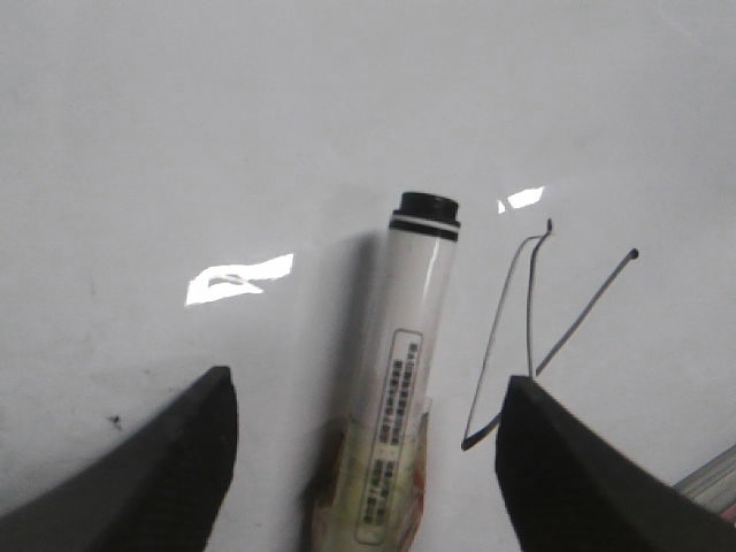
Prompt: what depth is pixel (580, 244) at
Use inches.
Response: 6.3 in.

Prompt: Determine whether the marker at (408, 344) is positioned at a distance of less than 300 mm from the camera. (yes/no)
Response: Yes.

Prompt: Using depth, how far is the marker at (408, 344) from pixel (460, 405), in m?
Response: 0.040 m.

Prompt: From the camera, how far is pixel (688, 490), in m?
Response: 0.201 m.

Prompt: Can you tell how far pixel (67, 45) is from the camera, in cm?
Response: 9.9 cm.

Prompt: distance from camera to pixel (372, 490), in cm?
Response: 11.4 cm.

